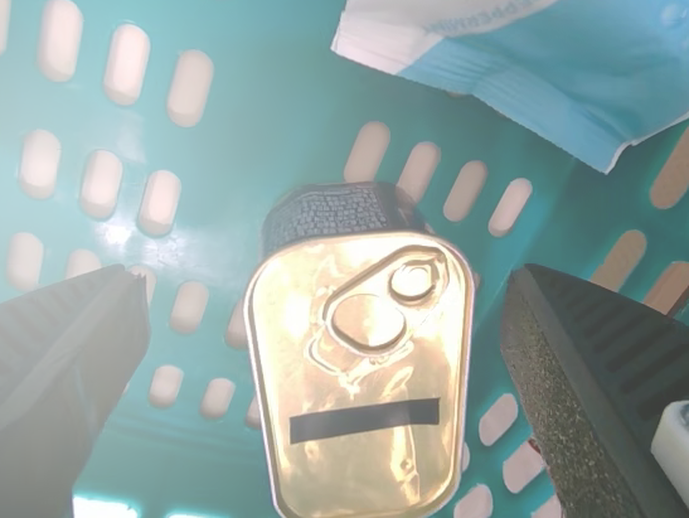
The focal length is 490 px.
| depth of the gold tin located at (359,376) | 13.1 cm |
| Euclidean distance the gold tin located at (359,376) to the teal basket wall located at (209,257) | 6.8 cm |
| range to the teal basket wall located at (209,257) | 16.6 cm |
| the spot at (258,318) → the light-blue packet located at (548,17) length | 9.3 cm |
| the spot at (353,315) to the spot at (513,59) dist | 7.3 cm |
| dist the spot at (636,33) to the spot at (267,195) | 10.8 cm |
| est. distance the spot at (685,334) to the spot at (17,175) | 17.6 cm |
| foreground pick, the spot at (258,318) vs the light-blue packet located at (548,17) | The light-blue packet located at (548,17) |
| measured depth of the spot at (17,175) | 14.9 cm |
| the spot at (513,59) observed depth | 11.4 cm |
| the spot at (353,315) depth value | 12.2 cm |
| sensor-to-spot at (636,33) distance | 9.8 cm |
